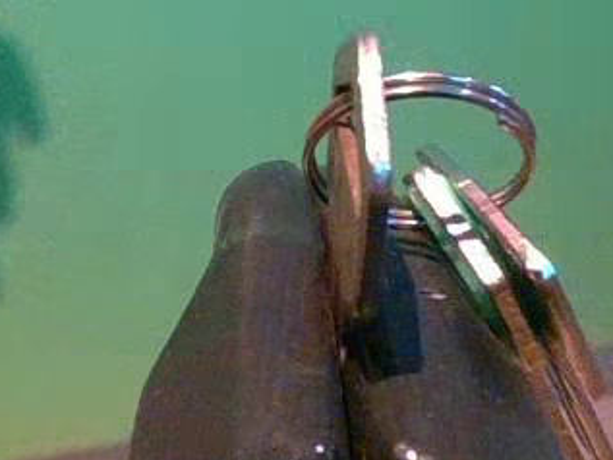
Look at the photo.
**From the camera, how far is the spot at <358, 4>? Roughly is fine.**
approx. 0.30 meters

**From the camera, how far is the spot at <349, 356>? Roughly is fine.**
approx. 0.07 meters

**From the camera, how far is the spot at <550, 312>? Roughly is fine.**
approx. 0.07 meters

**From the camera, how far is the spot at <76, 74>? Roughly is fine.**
approx. 0.29 meters

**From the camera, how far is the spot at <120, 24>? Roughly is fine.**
approx. 0.28 meters

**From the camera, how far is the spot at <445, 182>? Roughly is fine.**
approx. 0.08 meters

